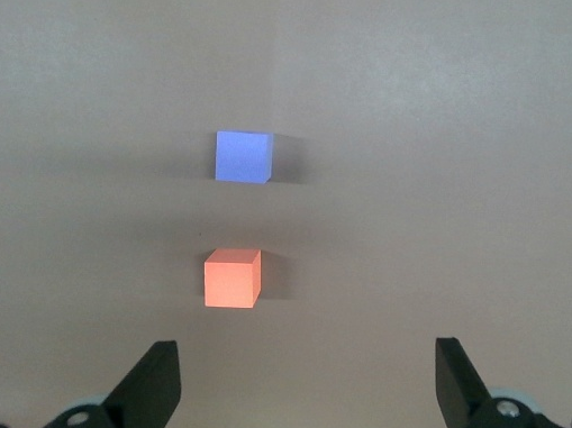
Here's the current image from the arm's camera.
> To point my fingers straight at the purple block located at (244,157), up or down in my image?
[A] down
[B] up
B
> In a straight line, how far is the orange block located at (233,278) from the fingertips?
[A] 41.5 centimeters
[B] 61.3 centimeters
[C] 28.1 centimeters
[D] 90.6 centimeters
A
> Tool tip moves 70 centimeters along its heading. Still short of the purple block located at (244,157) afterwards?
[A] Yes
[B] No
B
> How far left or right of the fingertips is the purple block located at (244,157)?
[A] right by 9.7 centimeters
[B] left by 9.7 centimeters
B
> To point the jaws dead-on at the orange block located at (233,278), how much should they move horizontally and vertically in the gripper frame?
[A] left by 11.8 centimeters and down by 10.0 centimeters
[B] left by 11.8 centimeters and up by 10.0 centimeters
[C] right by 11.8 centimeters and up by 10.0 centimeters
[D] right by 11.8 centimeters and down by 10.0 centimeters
A
